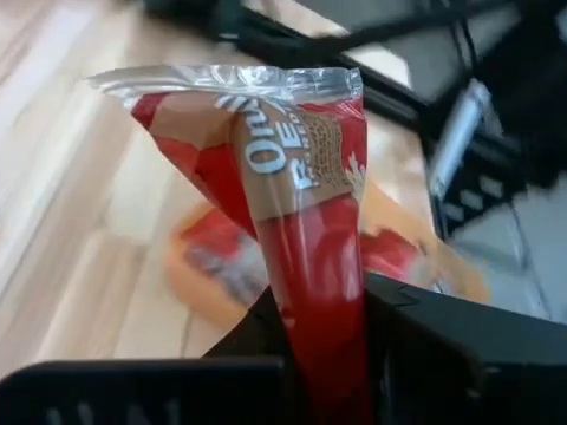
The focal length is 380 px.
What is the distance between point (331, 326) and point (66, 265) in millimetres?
271

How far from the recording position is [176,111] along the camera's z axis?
3.50 inches

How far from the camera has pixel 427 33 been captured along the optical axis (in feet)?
1.676

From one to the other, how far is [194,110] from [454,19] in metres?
0.528

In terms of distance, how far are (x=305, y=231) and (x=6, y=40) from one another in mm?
437

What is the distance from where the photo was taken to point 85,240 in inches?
11.73

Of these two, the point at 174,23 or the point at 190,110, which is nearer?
the point at 190,110

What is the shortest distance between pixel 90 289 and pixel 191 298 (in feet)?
0.246

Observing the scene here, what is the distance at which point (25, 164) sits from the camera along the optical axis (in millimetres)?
307

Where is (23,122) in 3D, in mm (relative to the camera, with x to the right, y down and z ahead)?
(-227, -79, 328)

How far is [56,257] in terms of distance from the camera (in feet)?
0.917

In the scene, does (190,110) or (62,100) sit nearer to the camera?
(190,110)

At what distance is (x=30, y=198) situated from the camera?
29.4 centimetres

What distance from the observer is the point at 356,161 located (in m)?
0.084

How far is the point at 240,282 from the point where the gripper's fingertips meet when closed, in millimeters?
174

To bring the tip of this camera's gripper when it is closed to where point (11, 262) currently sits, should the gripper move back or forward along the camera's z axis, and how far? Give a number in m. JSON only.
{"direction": "forward", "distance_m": 0.154}

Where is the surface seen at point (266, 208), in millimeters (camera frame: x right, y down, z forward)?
(-3, -1, 73)

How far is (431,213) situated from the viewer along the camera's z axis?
0.498m

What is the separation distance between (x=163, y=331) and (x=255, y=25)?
394 mm

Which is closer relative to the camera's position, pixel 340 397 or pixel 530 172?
pixel 340 397

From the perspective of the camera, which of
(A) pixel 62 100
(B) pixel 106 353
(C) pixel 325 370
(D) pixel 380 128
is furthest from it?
(D) pixel 380 128

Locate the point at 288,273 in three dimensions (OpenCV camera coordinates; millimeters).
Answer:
(1, 11, 72)

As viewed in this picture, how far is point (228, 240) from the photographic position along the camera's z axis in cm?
28.4

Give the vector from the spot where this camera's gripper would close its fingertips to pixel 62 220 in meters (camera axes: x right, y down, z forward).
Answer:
(-0.184, -0.014, 0.188)

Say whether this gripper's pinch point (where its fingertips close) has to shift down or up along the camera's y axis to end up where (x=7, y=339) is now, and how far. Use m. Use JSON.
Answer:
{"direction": "down", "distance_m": 0.061}

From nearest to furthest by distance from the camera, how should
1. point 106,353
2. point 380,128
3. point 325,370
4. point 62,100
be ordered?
point 325,370, point 106,353, point 62,100, point 380,128

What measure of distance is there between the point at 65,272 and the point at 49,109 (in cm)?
16.6
